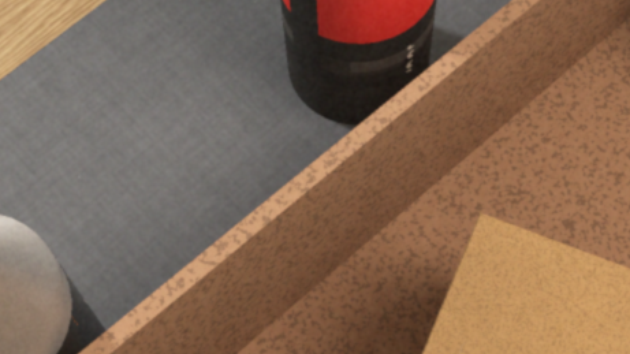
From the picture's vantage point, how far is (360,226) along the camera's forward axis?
0.543 m

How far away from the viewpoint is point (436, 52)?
2.028 ft

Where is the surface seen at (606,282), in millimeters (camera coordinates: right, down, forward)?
(110, 40, 429)

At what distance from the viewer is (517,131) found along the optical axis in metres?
0.594

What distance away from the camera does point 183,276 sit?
44.3cm

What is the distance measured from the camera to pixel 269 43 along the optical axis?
624 mm

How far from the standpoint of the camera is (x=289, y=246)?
490mm

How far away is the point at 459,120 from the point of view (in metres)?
0.535

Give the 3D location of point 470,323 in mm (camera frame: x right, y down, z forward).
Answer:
(60, 57, 442)

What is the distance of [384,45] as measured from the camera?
531 millimetres

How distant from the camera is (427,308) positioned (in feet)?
1.826

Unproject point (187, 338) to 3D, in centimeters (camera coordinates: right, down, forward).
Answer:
(-5.3, 6.8, 48.3)
